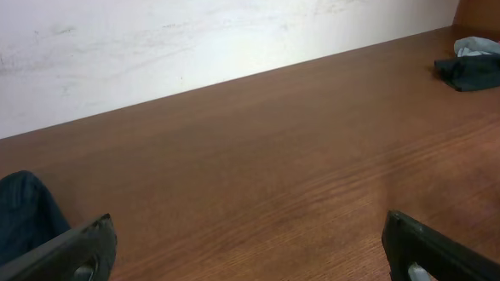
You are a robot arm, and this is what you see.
By my estimate, the navy garment at column 22, row 220 is 11.2 in from the camera.
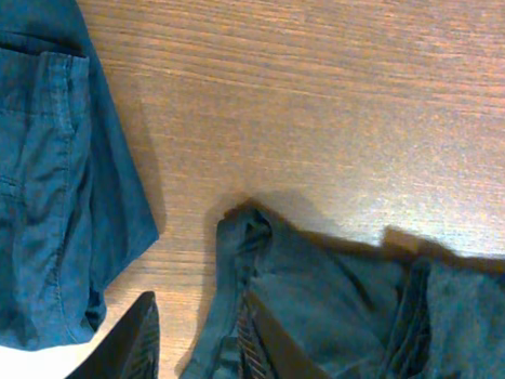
By my estimate, the dark cloth at column 3, row 223 is 10.5 in from the camera.
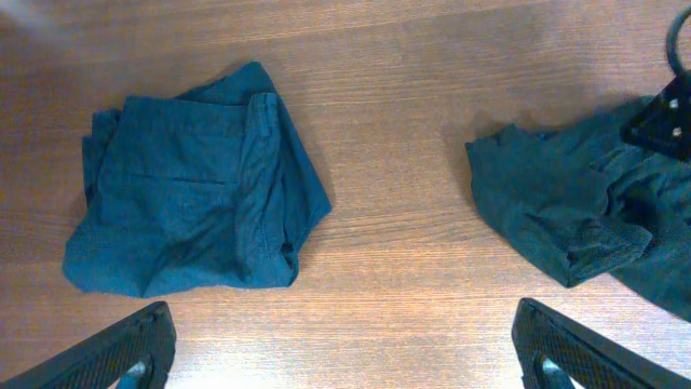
By my estimate, the navy garment at column 207, row 200 is 16.2 in from the camera.
